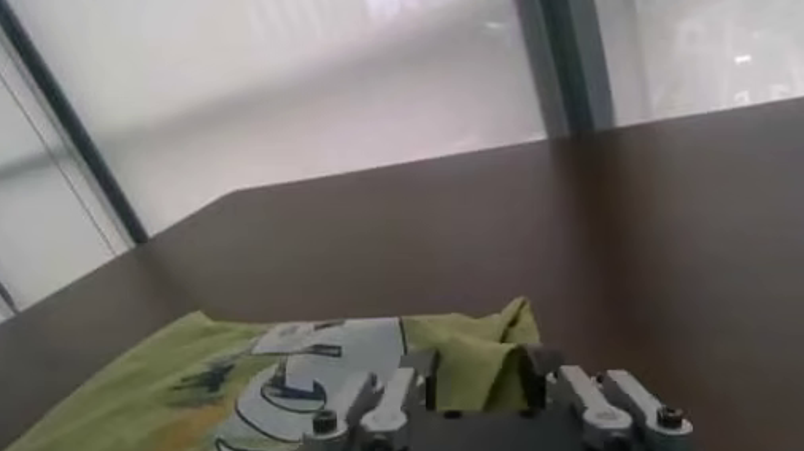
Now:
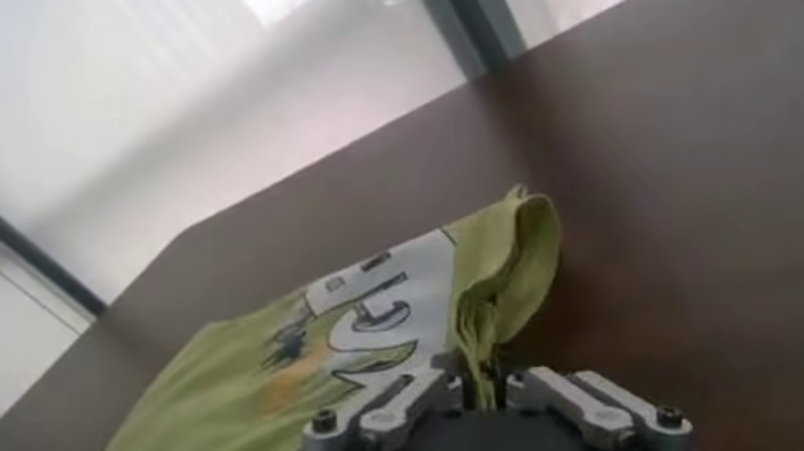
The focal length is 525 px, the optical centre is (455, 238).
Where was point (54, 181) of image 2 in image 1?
[137, 106]
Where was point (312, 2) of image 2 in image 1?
[424, 13]
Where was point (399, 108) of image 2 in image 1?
[475, 136]
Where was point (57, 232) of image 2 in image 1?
[125, 153]
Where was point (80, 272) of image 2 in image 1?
[132, 195]
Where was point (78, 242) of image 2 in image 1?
[140, 167]
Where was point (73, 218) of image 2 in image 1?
[143, 144]
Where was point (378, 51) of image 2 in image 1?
[472, 77]
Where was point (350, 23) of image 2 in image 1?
[454, 42]
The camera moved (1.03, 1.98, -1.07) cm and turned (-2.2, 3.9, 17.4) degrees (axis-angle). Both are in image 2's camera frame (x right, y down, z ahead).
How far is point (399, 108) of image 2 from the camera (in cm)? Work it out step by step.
Match in image 1: (475, 136)
Lens distortion: small
Without the rotation = (475, 136) rotated by (2.2, -3.9, -17.4) degrees = (405, 119)
Shift in y = 119 − 108 = 11 px
Pixels from centre = 119 − 238 = -119 px
Depth = (focal length × move down − pixels from centre × move ahead) / shift = (525 × 1.98 − (-119) × (-1.07)) / 11 = (1039.5 − 127.33) / 11 = 912.17 / 11 = 82.9 cm
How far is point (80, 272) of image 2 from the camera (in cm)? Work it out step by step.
Match in image 1: (132, 195)
Lens distortion: small
Without the rotation = (132, 195) rotated by (2.2, -3.9, -17.4) degrees = (80, 281)
Shift in y = 281 − 272 = 9 px, too small to triangulate
Depth ≈ 117.8 cm
